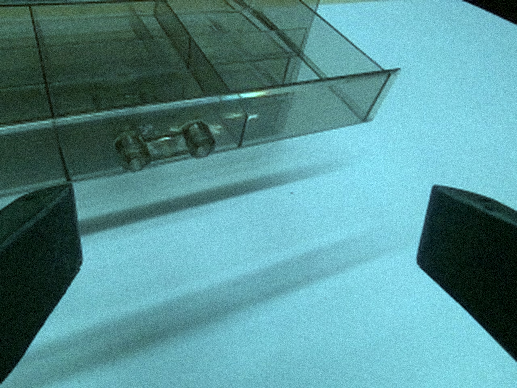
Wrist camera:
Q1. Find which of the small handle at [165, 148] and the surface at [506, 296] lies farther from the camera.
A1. small handle at [165, 148]

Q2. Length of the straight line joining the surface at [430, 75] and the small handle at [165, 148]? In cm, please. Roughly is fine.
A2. 37

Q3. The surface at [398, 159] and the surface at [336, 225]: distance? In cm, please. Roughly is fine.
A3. 10

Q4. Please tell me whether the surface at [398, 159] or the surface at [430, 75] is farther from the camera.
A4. surface at [430, 75]

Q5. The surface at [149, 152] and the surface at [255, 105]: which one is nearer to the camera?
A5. surface at [149, 152]

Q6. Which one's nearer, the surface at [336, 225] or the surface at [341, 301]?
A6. surface at [341, 301]

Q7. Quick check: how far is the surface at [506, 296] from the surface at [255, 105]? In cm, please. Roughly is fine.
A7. 10

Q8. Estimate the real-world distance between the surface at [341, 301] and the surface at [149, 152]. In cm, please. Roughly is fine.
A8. 13

